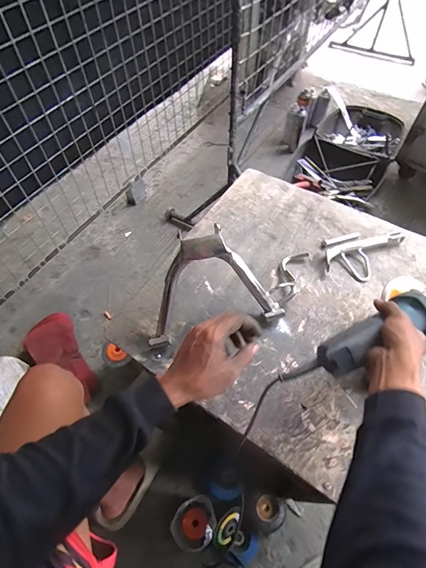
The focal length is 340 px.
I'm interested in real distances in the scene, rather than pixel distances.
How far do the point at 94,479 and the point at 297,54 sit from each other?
1336 millimetres

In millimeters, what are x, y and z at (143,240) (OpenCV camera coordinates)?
(-285, -181, 1383)

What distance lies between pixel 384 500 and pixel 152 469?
0.752 metres

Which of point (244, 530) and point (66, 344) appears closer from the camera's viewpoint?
point (244, 530)

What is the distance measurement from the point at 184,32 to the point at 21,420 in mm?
1476

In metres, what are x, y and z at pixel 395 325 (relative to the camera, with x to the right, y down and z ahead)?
(0.252, 0.057, 0.463)

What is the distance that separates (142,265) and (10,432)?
0.889m

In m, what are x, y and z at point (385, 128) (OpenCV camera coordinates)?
(0.870, -0.784, 1.688)

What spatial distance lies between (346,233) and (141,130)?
38.04 inches

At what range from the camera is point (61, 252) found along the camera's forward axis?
52.22 inches

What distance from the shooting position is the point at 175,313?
0.694 metres

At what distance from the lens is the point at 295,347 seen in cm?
63.9

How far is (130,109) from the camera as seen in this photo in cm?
122.4

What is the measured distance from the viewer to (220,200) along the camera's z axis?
34.14 inches

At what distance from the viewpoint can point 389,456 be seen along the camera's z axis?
0.324 metres

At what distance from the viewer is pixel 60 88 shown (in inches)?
37.84

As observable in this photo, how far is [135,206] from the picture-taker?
1489 mm

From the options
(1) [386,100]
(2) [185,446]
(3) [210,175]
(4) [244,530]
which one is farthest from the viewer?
(1) [386,100]

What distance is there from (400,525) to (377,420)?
0.345 feet

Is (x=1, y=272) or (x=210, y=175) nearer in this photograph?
(x=1, y=272)

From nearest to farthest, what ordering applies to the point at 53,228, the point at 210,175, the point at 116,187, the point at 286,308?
1. the point at 286,308
2. the point at 53,228
3. the point at 116,187
4. the point at 210,175

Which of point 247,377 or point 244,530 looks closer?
point 247,377

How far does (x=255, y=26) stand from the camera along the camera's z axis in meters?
0.806
